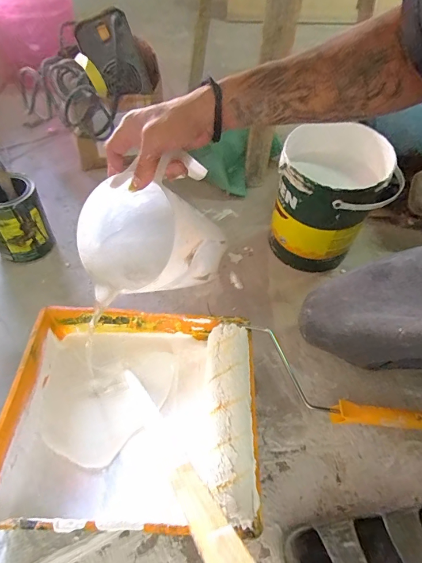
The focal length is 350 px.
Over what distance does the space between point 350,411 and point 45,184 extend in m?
0.773

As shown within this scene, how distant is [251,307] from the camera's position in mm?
638

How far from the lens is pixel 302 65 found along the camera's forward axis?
0.363 meters

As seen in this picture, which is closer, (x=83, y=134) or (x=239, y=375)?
(x=239, y=375)

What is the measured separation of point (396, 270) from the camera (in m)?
0.467

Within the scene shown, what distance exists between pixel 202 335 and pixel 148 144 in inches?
11.60

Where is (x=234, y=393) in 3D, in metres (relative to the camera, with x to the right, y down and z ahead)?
(0.028, 0.139, 0.427)

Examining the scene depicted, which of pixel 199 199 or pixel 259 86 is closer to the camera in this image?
pixel 259 86

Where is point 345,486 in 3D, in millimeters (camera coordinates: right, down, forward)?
(176, 270, 450)

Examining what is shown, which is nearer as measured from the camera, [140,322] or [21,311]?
[140,322]

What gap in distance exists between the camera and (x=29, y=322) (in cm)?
57.8

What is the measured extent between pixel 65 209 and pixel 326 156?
0.547 meters

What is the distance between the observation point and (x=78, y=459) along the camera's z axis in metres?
0.446

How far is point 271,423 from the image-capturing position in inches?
19.62

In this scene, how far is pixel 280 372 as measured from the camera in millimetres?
554

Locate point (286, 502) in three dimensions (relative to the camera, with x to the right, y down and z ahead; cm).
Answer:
(9.7, 28.2, 43.4)

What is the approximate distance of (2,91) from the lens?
103.2 cm

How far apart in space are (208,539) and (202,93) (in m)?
0.415

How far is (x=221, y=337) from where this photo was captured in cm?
47.4

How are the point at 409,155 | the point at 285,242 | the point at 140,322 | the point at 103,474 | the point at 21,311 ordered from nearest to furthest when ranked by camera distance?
the point at 103,474 → the point at 140,322 → the point at 21,311 → the point at 285,242 → the point at 409,155

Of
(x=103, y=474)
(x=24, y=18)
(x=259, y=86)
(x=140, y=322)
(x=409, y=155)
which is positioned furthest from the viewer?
(x=24, y=18)

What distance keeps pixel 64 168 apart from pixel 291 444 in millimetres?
788

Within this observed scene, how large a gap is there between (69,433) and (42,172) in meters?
0.624
